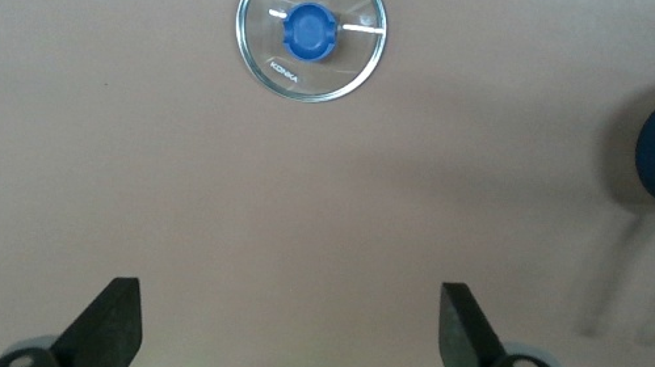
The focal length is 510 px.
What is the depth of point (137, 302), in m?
0.150
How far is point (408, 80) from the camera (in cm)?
60.3
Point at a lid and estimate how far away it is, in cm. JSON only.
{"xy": [311, 15], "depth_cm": 52.9}
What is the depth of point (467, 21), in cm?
58.6
